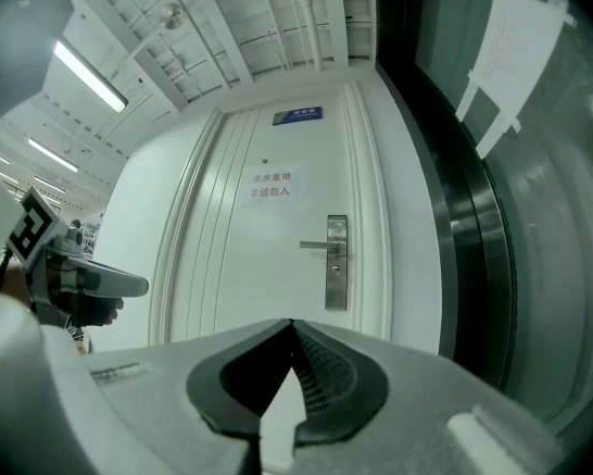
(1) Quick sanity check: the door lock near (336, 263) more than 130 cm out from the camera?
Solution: No.
